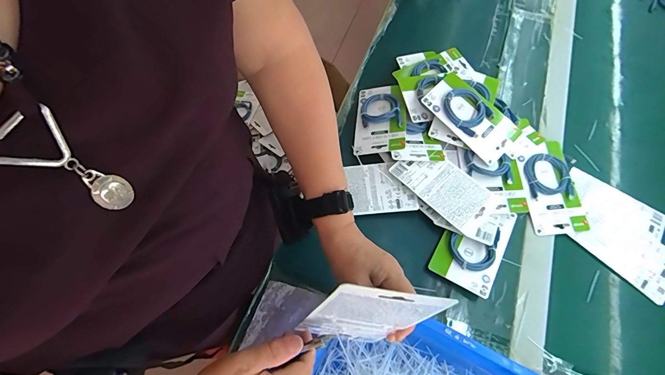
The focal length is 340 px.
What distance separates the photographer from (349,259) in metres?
0.354

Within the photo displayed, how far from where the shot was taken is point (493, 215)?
57.6 centimetres

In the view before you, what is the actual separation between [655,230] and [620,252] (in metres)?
0.087

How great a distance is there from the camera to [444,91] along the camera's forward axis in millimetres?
638

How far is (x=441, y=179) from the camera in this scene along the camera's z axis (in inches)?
23.68

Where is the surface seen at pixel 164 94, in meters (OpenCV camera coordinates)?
(-0.090, -0.050, 0.180)

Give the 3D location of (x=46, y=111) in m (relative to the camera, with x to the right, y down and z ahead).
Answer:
(-0.131, -0.035, 0.153)

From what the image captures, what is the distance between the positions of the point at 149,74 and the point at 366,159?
1.568 feet

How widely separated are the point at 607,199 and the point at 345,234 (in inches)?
22.79

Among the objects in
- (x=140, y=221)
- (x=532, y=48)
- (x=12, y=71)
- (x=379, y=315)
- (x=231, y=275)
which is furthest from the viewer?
(x=532, y=48)

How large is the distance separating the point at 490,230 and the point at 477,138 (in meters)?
0.173

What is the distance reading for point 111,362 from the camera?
0.956ft

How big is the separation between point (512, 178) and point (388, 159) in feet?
0.727

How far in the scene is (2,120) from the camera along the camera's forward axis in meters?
0.142

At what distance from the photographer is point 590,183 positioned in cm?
64.7

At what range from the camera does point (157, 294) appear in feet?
0.938

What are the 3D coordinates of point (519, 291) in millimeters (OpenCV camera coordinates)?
(311, 173, 558)

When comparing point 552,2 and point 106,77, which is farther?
point 552,2

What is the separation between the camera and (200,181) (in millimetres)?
255

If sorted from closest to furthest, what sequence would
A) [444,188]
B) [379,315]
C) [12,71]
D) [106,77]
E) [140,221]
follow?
1. [12,71]
2. [106,77]
3. [140,221]
4. [379,315]
5. [444,188]

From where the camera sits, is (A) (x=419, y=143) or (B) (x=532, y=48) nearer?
(A) (x=419, y=143)

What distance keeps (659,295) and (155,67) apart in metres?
0.772

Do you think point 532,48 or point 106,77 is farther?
point 532,48
